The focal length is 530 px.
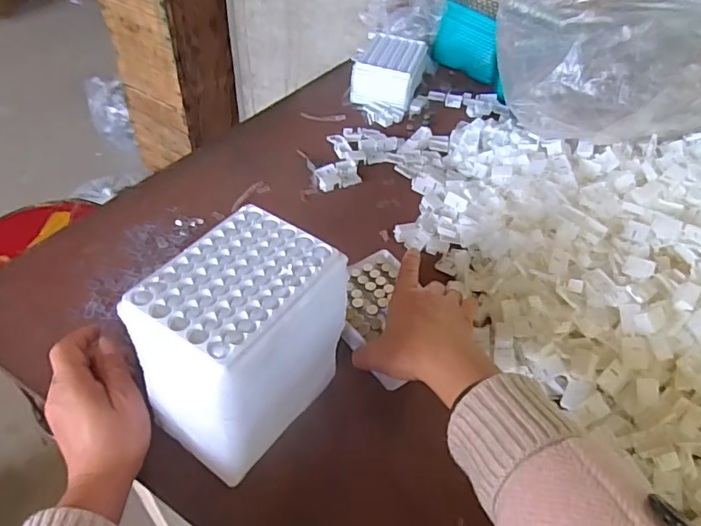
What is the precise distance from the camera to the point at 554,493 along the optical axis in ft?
0.92

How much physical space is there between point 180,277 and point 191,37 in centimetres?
107.6

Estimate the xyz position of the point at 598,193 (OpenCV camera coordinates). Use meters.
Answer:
(0.257, -0.071, 0.537)

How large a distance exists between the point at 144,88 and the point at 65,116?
0.88 m

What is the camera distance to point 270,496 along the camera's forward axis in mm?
429

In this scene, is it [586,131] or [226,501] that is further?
[586,131]

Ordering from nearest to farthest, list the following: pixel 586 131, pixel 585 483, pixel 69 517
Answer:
1. pixel 585 483
2. pixel 69 517
3. pixel 586 131

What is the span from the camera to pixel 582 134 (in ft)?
1.86

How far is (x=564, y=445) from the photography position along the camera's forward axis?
0.990 ft

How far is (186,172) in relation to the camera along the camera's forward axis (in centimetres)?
69.5

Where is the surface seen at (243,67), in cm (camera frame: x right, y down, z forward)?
(-27.1, -49.5, 136.3)

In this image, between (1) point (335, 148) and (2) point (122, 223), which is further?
(1) point (335, 148)

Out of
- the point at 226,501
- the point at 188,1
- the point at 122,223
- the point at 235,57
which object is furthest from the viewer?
the point at 235,57

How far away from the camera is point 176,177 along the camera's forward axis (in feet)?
2.25

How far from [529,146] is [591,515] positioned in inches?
18.73

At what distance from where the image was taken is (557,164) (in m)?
0.59

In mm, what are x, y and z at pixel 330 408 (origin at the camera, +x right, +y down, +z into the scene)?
(-18, 129, 474)

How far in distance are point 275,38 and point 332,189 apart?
0.69 meters

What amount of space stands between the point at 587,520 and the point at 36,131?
84.51 inches

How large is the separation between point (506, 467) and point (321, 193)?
452 mm

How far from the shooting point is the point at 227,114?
143.8 centimetres

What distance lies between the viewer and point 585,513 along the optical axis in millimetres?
267

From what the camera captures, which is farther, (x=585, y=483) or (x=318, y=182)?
(x=318, y=182)
